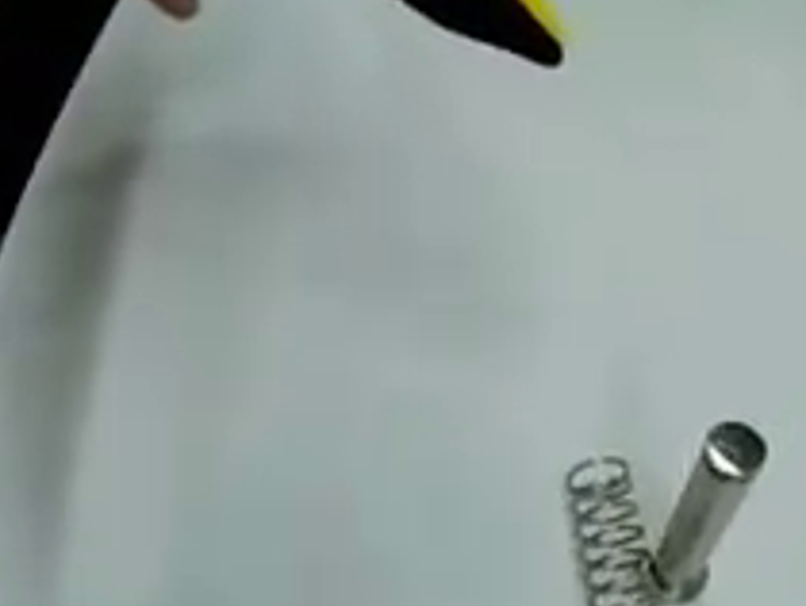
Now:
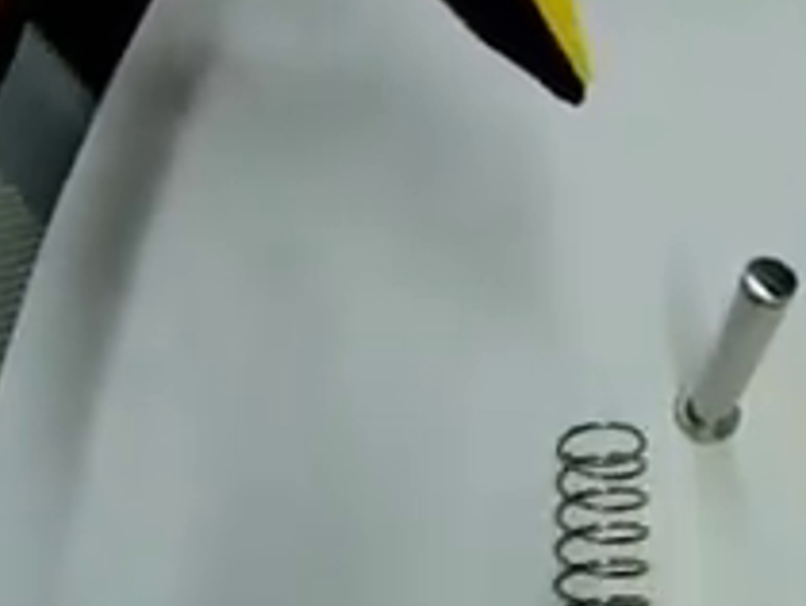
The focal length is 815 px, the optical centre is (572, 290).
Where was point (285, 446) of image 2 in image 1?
out of view
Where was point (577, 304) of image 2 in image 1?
[525, 434]
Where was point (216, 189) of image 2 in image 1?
[135, 321]
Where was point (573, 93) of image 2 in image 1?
moved
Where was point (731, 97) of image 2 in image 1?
[677, 186]
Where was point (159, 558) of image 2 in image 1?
out of view
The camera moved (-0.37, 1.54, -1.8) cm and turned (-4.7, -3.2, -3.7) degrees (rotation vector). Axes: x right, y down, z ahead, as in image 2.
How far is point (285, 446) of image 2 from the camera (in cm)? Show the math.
In image 1: out of view, so can't triangulate
Depth by eye ≈ 19.0 cm
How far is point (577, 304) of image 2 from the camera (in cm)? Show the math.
In image 1: (525, 434)
Lens distortion: small
Corrected for the turn = (525, 434) rotated by (4.7, 3.2, 3.7) degrees = (564, 364)
Parallax in y = 364 − 304 = 60 px
Pixels from centre = 364 − 290 = 74 px
Depth = (focal length × move down − pixels from centre × move ahead) / parallax = (815 × 1.54 − 74 × (-1.8)) / 60 = (1255.1 − (-133.2)) / 60 = 1388.3 / 60 = 23.1 cm
